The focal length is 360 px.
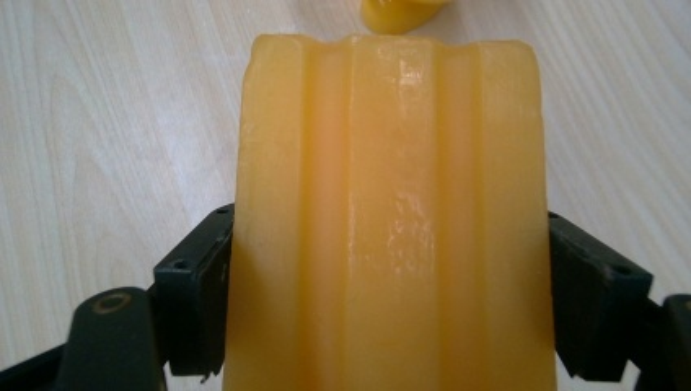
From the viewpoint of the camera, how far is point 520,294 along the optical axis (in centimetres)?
7.5

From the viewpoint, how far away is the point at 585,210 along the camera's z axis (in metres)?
0.16

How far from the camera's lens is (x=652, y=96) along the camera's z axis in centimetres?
16.9

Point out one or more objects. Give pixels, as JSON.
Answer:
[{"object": "cup", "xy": [398, 13]}]

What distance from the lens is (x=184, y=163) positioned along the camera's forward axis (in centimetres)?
16.1

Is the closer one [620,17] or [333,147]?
[333,147]

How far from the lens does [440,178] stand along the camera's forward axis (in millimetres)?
77

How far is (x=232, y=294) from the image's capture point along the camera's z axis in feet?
0.25

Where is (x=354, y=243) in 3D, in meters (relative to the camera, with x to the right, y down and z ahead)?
(0.002, 0.010, 0.074)

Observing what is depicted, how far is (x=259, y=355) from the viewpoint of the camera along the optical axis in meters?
0.07

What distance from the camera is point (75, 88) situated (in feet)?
0.55

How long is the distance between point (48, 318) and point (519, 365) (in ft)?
0.59

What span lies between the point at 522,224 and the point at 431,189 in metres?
0.02

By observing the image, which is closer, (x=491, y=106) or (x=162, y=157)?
(x=491, y=106)

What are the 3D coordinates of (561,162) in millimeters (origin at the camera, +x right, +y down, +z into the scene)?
(100, -15, 163)

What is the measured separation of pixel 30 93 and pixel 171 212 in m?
0.09

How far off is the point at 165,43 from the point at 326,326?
0.16m
